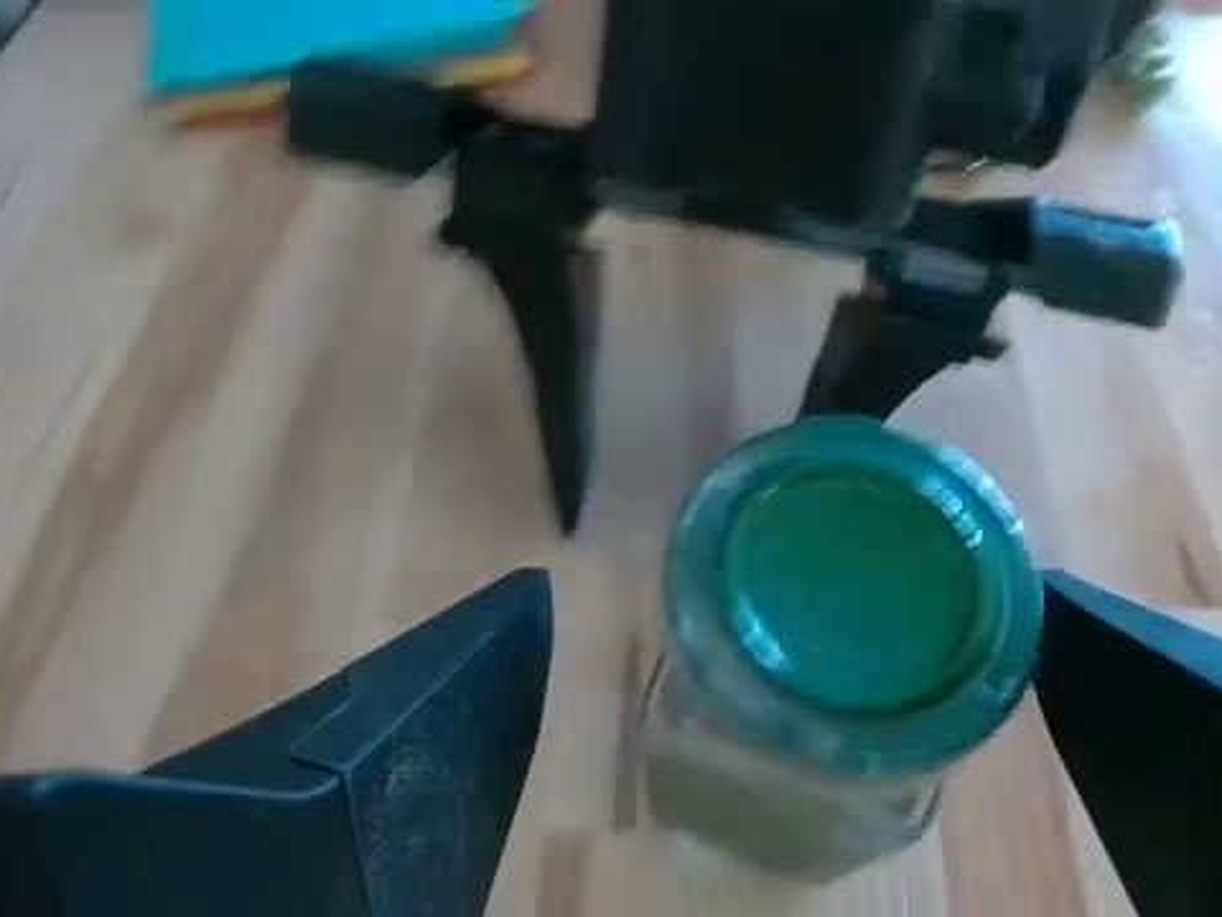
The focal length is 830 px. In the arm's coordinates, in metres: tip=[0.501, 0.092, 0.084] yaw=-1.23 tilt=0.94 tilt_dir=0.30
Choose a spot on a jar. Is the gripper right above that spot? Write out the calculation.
Jar: at (854, 594)
Spot straight below the gripper: (792, 600)
Offset right in the picture ≈ 0.003 m
Offset up in the picture ≈ -0.009 m
Picture right, in the arm's axes = (cos(yaw), sin(yaw)) = (cos(-1.23), sin(-1.23)) = (0.334, -0.942)
Picture up, in the arm's axes = (-sin(yaw), cos(yaw)) = (0.942, 0.334)
Move = offset right · picture right + offset up · picture up = 0.003 · (0.334, -0.942) + (-0.009) · (0.942, 0.334) = (-0.007, -0.006) m
Target = tip + move = (0.501, 0.092) + (-0.007, -0.006) = (0.494, 0.086) m
Length of the move = √((-0.007)² + (-0.006)²) = 0.009 m
Lined up (within 0.02 m)? 0.009 < 0.02, so yes
